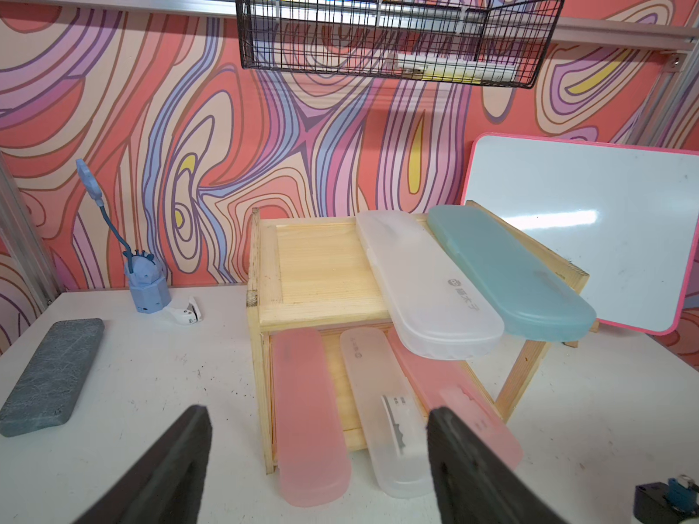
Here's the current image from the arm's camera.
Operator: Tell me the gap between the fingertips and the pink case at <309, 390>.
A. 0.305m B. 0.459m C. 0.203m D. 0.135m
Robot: A. 0.305m
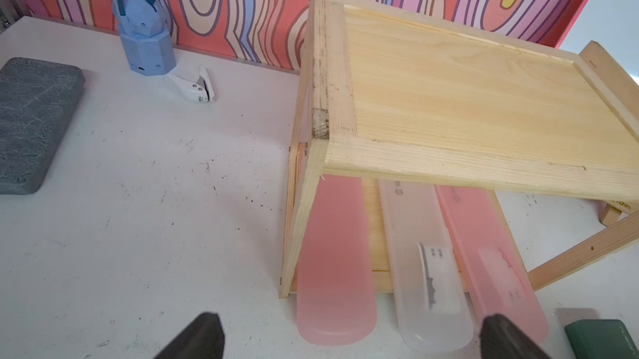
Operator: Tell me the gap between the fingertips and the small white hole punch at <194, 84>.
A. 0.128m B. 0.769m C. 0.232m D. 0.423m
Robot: D. 0.423m
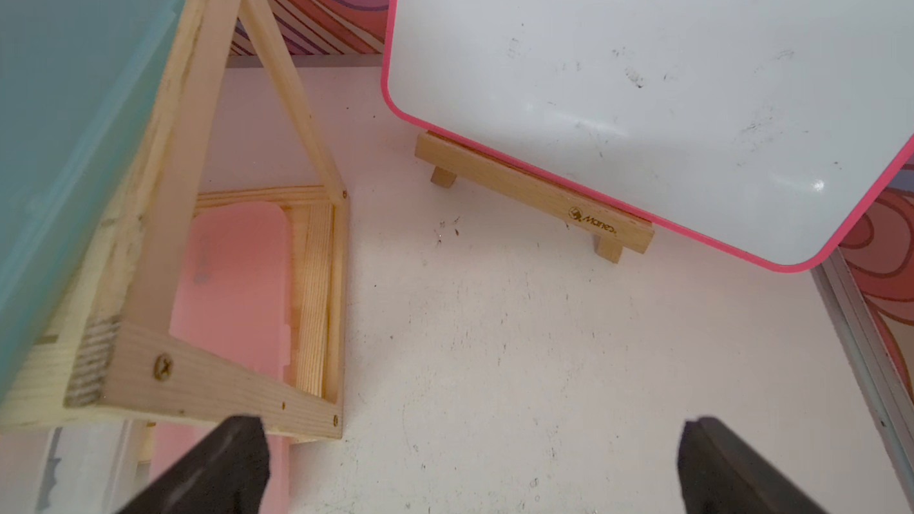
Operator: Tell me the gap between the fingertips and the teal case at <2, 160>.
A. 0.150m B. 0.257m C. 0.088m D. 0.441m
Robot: A. 0.150m
